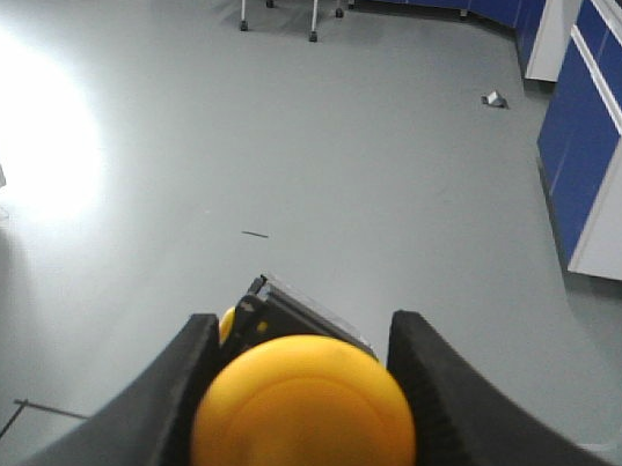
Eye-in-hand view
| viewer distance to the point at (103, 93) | 263cm |
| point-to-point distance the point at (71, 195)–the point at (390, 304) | 115cm |
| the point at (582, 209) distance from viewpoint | 163cm |
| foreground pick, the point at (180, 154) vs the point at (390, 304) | the point at (390, 304) |
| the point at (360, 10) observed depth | 383cm |
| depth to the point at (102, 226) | 185cm |
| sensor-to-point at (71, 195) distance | 198cm |
